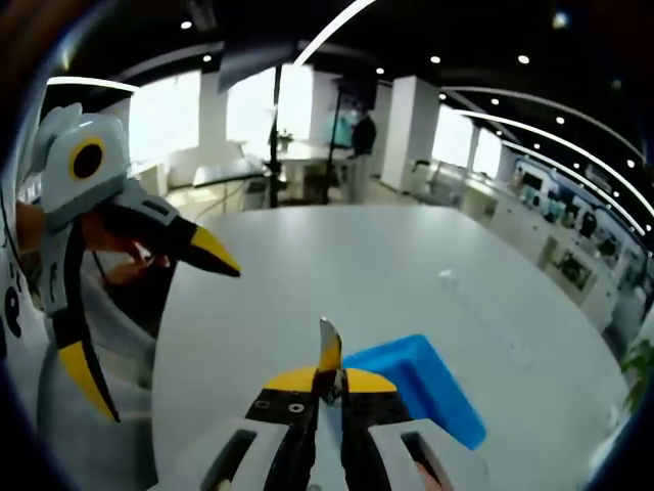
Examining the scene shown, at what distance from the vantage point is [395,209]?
2.672ft

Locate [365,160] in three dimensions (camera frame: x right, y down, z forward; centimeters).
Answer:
(37.9, -108.3, 210.6)

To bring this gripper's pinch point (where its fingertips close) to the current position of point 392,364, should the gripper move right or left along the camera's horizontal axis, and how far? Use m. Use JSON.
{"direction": "right", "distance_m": 0.083}

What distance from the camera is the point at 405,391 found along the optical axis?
0.768ft

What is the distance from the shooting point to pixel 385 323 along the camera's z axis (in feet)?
1.102

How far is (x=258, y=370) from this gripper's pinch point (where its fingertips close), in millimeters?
174

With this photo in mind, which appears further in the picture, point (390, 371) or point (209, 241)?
point (390, 371)

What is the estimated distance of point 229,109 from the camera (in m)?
2.830

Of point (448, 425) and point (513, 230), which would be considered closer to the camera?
point (448, 425)

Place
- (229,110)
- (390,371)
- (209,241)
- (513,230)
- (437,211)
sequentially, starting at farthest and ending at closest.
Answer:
(229,110)
(513,230)
(437,211)
(390,371)
(209,241)

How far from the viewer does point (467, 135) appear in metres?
3.428

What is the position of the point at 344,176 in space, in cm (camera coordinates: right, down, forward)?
(15.6, -88.1, 211.3)

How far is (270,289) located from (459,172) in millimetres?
2521

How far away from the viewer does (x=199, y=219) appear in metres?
0.595

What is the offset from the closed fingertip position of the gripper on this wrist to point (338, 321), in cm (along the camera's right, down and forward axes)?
(1.0, 3.3, 20.7)

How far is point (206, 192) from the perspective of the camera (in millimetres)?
3008

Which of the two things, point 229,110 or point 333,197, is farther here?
point 229,110

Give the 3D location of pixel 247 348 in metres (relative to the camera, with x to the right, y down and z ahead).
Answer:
(-0.115, 0.121, 0.271)

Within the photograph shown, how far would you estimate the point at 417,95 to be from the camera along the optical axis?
2.450 meters

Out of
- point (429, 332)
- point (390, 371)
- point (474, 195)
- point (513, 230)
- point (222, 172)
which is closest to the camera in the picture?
point (390, 371)

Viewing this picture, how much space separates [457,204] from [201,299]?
250.8 cm

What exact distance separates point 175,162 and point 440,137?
5130 mm

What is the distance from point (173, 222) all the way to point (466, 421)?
35.1 centimetres

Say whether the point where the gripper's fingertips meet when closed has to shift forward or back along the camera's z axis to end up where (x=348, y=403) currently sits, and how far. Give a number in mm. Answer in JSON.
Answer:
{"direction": "back", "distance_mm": 55}

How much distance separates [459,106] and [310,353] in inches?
200.99

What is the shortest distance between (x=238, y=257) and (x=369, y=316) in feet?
0.995

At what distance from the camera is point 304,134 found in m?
3.435
